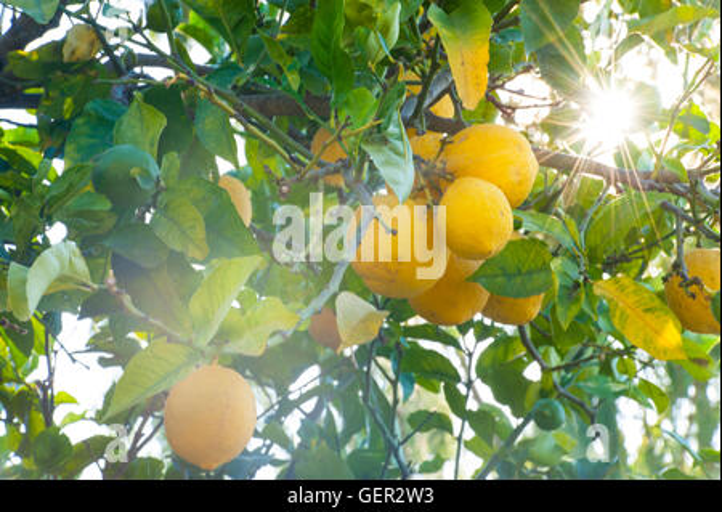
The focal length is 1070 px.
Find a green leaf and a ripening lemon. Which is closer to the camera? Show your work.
Green leaf: at (150, 374), depth ≈ 71.7 cm
Ripening lemon: at (398, 249), depth ≈ 82.1 cm
Depths: 71.7 < 82.1
Closer: green leaf
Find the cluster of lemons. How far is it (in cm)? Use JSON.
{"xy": [469, 223], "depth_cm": 80.1}
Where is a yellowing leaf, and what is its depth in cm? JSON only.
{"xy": [642, 318], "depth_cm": 86.9}
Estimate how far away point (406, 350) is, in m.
1.28
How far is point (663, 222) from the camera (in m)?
1.11
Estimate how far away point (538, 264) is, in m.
0.89
